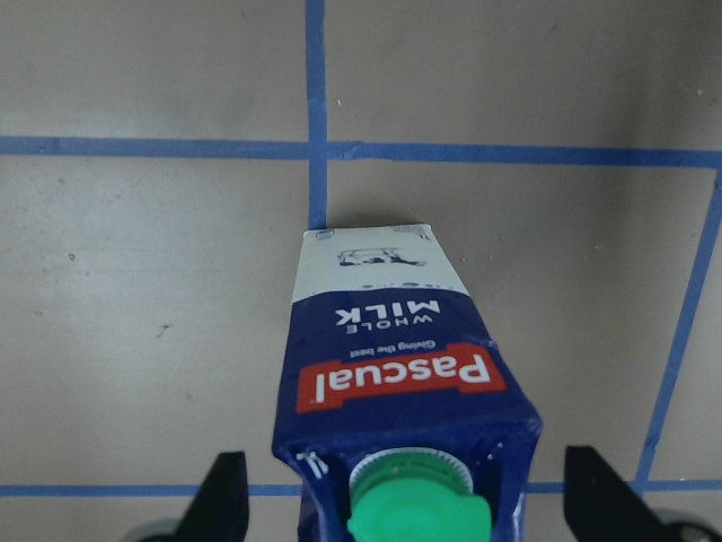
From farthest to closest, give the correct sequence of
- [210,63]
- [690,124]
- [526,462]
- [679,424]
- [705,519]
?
[705,519] → [679,424] → [690,124] → [210,63] → [526,462]

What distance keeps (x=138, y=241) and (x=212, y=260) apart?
43mm

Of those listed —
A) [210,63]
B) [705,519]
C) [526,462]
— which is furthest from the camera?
[705,519]

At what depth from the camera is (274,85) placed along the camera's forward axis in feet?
0.909

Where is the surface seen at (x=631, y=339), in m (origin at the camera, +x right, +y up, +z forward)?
(0.175, -0.044, 0.342)

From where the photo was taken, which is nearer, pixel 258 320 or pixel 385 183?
pixel 385 183

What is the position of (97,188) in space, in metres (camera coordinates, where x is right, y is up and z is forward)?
(-0.148, 0.046, 0.293)

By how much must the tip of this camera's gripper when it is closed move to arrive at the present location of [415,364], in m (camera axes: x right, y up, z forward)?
(0.004, 0.030, -0.005)

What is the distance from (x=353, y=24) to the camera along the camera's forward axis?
268 millimetres

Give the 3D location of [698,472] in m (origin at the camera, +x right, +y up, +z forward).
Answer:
(0.248, -0.149, 0.385)

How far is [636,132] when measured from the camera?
0.964 feet

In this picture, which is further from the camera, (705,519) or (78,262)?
(705,519)

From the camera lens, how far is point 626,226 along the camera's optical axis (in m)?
0.314

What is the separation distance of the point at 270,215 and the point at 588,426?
0.261 meters

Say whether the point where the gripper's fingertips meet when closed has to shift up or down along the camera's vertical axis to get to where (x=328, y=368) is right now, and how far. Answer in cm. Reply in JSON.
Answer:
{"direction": "up", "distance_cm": 2.8}

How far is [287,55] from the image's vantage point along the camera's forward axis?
10.72 inches

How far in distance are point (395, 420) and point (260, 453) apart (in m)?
0.254

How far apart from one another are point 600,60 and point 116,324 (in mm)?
317

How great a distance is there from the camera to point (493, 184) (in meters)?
0.301

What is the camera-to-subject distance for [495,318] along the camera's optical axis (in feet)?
1.090

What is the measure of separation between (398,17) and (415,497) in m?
0.232

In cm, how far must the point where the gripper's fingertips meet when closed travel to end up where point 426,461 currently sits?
3.0

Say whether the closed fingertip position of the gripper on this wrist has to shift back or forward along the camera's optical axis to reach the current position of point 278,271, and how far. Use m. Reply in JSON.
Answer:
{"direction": "forward", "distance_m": 0.155}

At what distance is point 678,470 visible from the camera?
1.258ft

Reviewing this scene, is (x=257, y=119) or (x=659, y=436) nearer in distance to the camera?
(x=257, y=119)

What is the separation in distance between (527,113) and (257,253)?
0.563 ft

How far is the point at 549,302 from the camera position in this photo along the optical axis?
12.97 inches
